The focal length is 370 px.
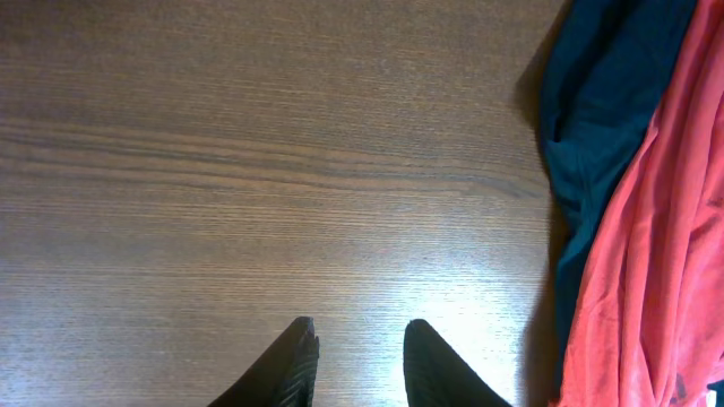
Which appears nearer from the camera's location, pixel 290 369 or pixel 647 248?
pixel 290 369

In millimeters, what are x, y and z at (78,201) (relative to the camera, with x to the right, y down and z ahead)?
(-198, -1, 256)

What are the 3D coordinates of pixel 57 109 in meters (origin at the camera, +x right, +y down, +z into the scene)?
(-0.203, -0.063, 0.245)

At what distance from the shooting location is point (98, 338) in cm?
27.5

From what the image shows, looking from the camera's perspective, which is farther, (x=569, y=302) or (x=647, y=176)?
(x=569, y=302)

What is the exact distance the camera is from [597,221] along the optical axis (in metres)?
0.291

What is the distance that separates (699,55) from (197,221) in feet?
1.267

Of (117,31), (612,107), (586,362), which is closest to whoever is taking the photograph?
(117,31)

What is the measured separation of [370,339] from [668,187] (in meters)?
0.260

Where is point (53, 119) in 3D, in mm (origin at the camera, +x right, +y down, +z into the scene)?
(-206, -56, 246)

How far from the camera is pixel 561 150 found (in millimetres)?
272

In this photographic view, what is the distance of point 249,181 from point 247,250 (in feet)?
0.173

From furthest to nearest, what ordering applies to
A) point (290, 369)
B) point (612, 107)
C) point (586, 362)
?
point (586, 362), point (612, 107), point (290, 369)

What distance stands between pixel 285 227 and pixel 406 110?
0.419ft

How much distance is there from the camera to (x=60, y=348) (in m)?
0.272

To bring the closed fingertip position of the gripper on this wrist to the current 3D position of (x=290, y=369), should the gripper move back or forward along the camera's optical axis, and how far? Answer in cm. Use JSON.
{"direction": "back", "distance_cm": 3.0}

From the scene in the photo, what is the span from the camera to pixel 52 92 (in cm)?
24.3

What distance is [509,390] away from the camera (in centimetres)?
33.5

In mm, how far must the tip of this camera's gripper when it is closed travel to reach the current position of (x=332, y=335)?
220

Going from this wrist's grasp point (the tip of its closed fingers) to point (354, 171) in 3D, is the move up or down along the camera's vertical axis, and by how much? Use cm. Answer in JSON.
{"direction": "up", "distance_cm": 5.9}

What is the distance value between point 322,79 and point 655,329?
322 millimetres

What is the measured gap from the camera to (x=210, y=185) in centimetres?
26.7

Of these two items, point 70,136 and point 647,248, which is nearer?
point 70,136

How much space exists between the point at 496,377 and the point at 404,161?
215mm

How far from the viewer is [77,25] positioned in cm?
23.8

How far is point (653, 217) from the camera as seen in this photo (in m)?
0.279

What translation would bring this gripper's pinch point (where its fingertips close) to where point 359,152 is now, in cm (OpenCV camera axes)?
(0.1, -7.3, 18.3)
